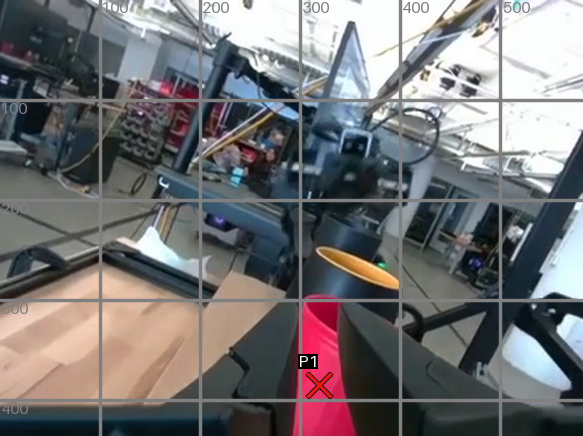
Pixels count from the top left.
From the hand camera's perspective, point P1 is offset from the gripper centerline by 4.7 inches down.
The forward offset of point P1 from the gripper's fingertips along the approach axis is 5.0 inches.
